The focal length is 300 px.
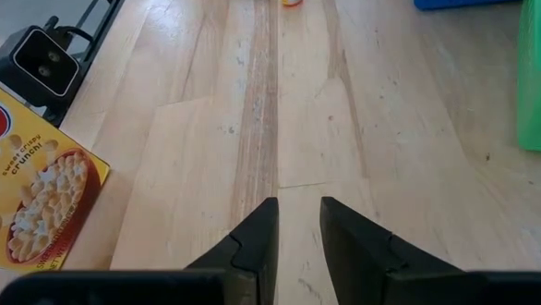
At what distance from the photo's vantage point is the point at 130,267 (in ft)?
0.512

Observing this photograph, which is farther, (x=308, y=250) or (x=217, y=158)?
(x=217, y=158)

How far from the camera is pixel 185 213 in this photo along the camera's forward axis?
0.167 metres

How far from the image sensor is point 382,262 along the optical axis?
61 mm

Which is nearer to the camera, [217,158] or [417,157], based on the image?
[417,157]

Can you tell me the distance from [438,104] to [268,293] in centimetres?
14.5

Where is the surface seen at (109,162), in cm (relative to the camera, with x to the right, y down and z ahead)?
(-11.2, 0.7, 20.5)

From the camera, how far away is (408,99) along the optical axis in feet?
0.563

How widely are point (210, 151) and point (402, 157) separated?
0.110m

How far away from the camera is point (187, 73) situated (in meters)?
0.239

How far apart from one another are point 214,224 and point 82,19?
1.092 ft

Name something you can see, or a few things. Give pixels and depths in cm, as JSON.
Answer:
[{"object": "tabletop", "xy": [314, 128], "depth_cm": 17.7}]

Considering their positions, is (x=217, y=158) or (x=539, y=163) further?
(x=217, y=158)

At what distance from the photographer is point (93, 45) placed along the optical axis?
1.008ft

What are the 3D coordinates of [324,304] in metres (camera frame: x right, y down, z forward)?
(0.023, 0.064, 0.124)

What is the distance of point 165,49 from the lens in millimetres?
268

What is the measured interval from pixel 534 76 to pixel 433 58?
7.9 cm

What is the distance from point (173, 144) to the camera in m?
0.199
